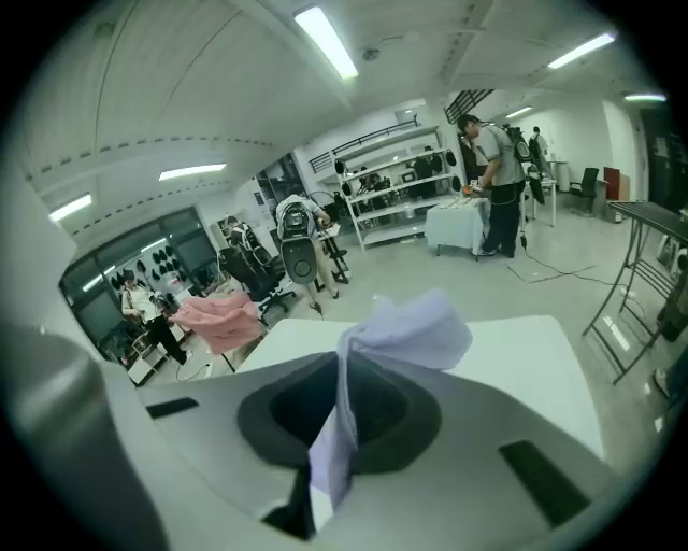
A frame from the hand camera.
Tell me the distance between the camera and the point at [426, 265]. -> Around 2.01 metres.
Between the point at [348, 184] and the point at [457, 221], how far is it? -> Somewhere around 1.91 metres.
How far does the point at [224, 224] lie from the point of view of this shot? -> Approximately 3.30 metres.
